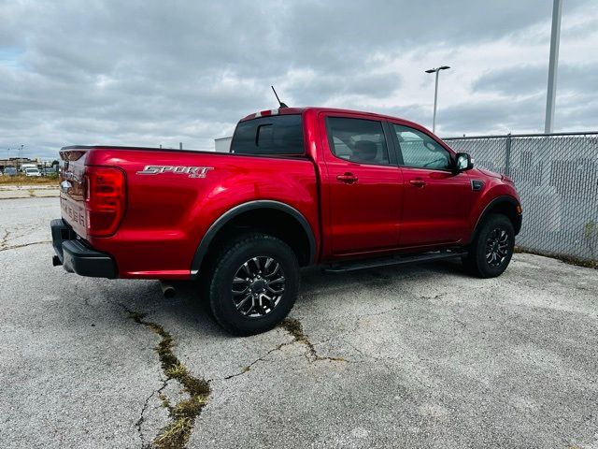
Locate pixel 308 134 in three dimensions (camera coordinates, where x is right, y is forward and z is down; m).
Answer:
(0.09, 3.83, -0.80)

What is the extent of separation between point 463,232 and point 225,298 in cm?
302

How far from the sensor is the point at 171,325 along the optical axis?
3.72 meters

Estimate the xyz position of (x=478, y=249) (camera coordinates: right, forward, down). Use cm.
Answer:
(212, 508, 29)

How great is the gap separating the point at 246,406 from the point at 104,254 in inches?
54.9

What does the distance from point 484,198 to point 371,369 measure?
296cm

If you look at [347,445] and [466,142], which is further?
[466,142]

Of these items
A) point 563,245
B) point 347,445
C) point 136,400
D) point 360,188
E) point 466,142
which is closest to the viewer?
point 347,445

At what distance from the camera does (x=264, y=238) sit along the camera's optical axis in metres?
3.42

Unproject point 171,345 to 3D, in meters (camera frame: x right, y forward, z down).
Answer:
(-0.98, 3.31, 0.93)

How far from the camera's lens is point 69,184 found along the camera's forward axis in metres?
3.42

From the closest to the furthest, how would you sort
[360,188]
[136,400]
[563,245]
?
1. [136,400]
2. [360,188]
3. [563,245]

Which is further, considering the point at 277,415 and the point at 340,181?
the point at 340,181

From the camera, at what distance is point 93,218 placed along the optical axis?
2.85 metres

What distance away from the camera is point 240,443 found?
7.12 ft

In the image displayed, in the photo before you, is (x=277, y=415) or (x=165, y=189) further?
(x=165, y=189)

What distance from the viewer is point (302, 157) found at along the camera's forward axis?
12.6 ft

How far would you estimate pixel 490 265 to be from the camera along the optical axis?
5.24m

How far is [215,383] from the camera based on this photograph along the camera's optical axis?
9.00ft

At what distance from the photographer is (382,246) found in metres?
4.28

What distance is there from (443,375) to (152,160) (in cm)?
242

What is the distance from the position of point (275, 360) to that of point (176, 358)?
2.34 ft

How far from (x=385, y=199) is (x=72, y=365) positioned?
2.93 metres
